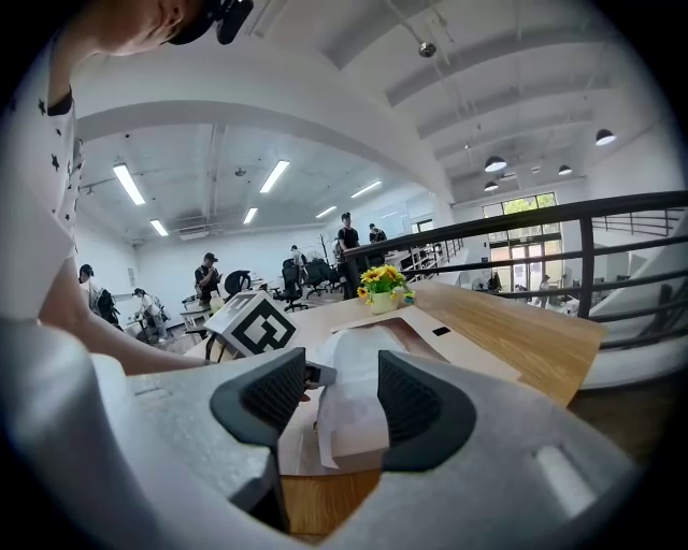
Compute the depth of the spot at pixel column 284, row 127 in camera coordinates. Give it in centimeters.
105.5 cm, roughly.
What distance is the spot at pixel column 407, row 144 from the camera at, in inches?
Roughly 100.2 in.
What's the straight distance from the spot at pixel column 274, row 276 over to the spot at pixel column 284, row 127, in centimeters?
roughly 509.2 cm
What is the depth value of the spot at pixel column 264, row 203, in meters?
Estimated at 5.169 m.
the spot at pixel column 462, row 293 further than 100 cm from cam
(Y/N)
N
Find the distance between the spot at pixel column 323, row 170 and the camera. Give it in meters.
About 4.188 m from the camera.
